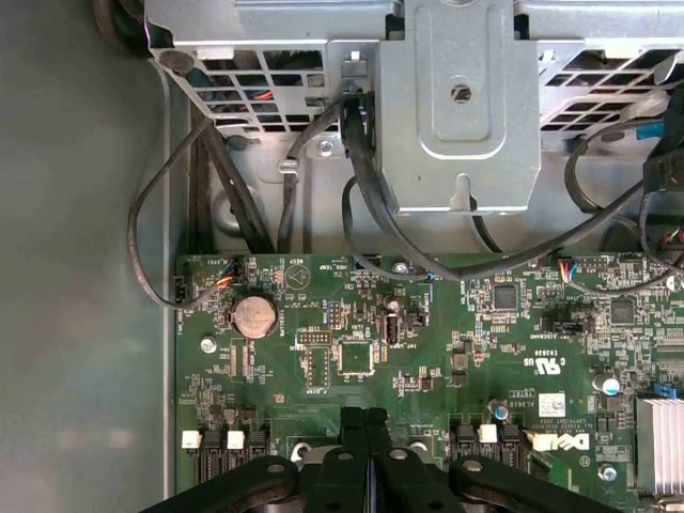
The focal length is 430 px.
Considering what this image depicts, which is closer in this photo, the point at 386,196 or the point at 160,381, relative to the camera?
the point at 386,196

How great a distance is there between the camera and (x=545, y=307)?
0.684 feet

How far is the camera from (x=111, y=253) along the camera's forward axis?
0.158m

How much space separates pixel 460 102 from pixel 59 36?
12.5cm

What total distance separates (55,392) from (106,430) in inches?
1.36

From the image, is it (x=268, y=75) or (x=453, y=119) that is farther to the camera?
(x=268, y=75)

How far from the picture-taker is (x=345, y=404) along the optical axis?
20.7 centimetres

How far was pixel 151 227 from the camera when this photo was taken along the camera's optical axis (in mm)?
189

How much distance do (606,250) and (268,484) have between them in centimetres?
21.1

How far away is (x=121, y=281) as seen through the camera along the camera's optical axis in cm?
16.5

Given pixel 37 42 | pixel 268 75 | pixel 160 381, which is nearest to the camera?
pixel 37 42

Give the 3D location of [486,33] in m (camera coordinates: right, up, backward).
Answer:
(0.045, 0.070, -0.129)

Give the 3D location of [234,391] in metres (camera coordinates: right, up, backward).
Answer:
(-0.052, -0.064, -0.208)

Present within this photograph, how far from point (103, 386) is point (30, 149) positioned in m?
0.084

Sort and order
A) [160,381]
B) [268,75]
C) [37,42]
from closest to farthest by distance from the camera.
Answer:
[37,42] < [268,75] < [160,381]

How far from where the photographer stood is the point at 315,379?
0.682 ft

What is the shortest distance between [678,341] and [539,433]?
8.3 cm

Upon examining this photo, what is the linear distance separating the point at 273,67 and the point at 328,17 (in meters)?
0.028

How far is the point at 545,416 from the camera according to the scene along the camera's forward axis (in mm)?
206

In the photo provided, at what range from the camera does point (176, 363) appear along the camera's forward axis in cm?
20.9

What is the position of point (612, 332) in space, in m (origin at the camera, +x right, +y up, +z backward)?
(0.135, -0.035, -0.208)

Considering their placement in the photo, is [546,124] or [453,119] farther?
[546,124]

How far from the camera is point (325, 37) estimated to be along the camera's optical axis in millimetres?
131
